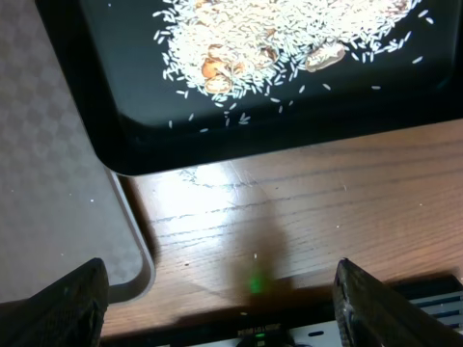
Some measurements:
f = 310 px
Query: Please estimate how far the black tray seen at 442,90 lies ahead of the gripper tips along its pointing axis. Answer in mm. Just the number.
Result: 161
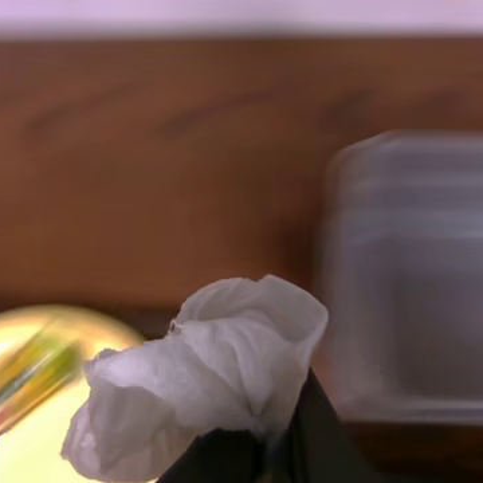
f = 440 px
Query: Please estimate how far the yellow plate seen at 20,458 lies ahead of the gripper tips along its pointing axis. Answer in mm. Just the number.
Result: 102
